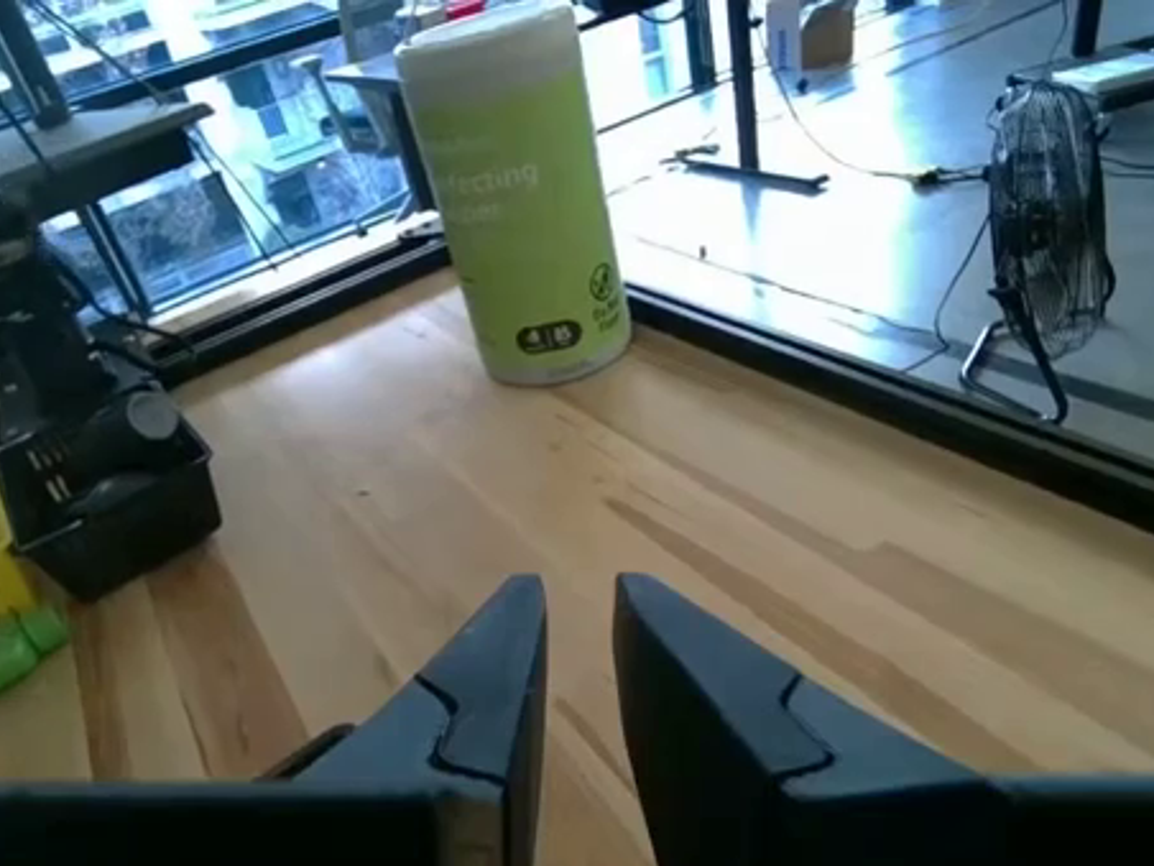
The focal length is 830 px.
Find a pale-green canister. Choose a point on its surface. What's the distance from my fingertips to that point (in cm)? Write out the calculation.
Where the fingertips would meet: at (592, 599), depth ≈ 10.9 cm
Pale-green canister: at (511, 190), depth ≈ 47.2 cm
Forward = object depth - fingertip depth = 47.2 - 10.9 = 36.3 cm
Right of the fingertips ≈ -1.1 cm
Down from the fingertips ≈ -17.2 cm
Straight-line distance = √(forward² + right² + down²) = √(36.3² + (-1.1)² + (-17.2)²) = 40.2 cm
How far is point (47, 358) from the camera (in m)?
0.65
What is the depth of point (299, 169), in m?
3.44
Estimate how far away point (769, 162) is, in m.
3.35
